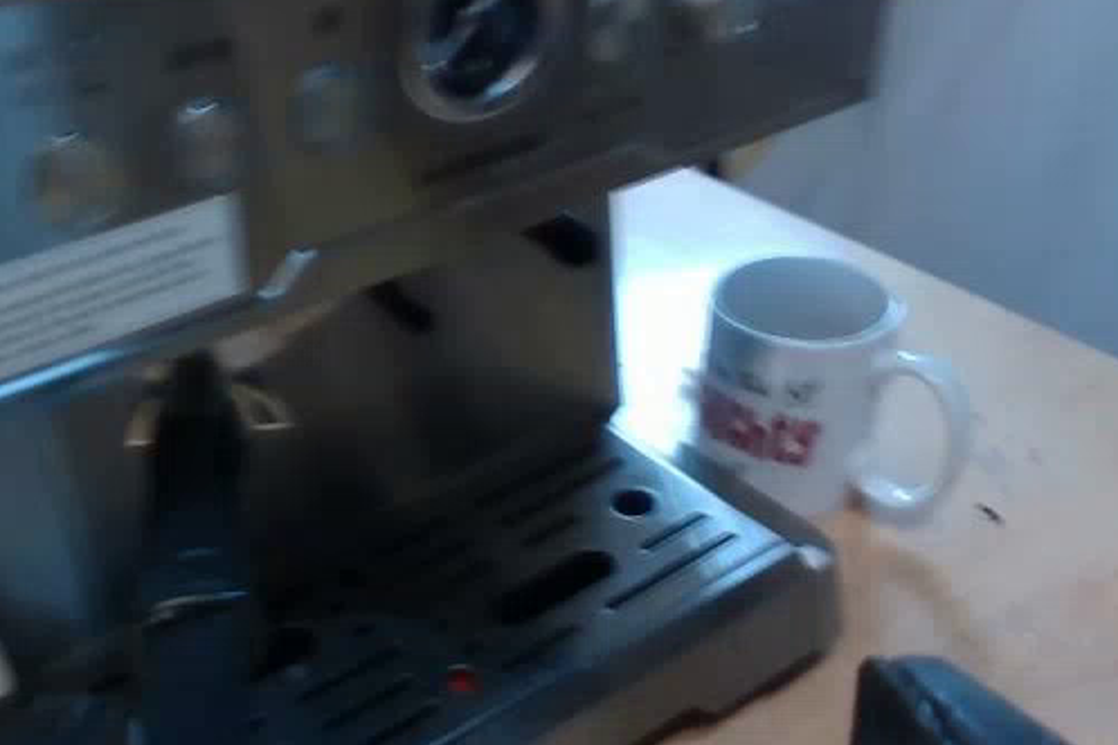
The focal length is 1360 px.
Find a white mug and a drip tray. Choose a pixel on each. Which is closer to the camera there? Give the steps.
White mug: at (801, 358), depth ≈ 55.6 cm
Drip tray: at (588, 602), depth ≈ 48.5 cm
Depths: 48.5 < 55.6
Answer: drip tray
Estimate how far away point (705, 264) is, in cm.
80.5
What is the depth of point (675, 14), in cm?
35.2
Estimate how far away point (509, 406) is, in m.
0.546
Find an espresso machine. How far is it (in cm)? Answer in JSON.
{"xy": [187, 327], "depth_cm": 30.3}
